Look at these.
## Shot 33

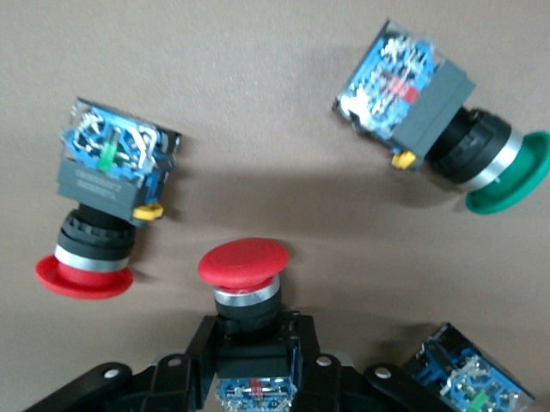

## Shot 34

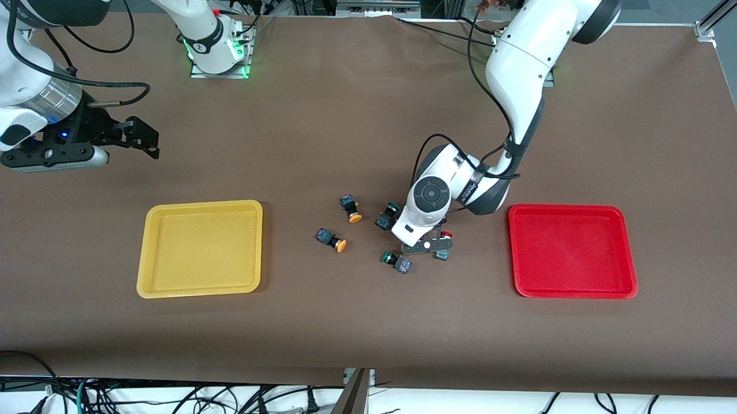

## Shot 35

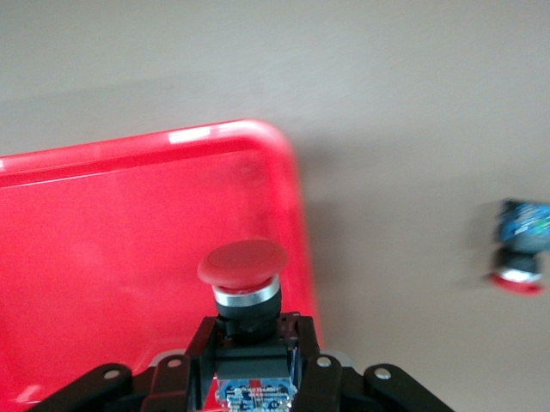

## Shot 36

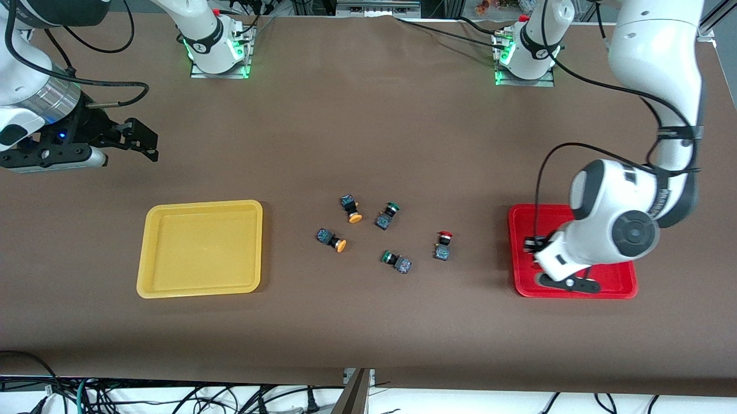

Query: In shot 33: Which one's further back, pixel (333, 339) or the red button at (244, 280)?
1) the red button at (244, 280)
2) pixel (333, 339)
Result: 2
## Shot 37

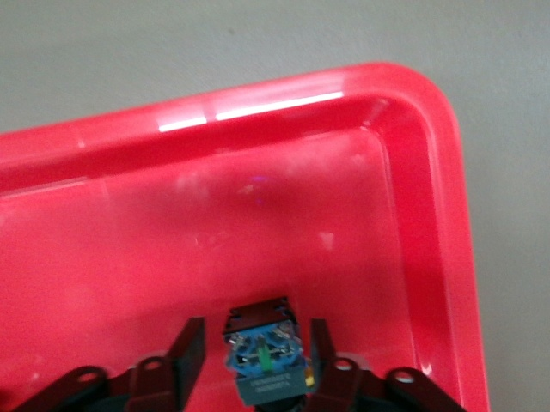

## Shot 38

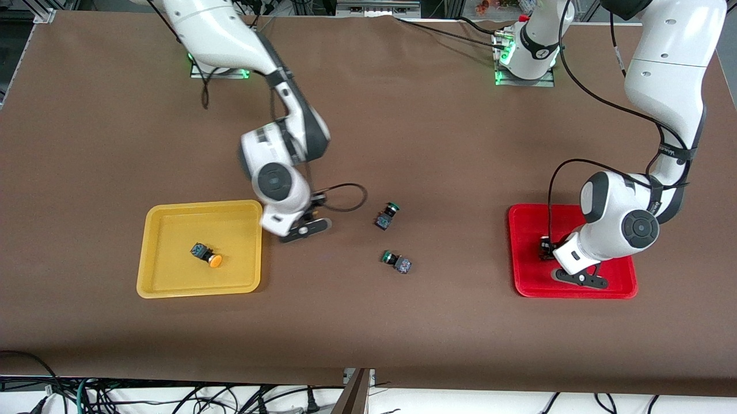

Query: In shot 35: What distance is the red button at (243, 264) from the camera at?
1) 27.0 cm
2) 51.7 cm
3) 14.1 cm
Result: 3
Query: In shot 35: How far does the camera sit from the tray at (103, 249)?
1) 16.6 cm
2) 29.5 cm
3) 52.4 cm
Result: 2
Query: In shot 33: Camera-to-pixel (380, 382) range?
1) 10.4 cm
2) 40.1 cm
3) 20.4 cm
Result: 1
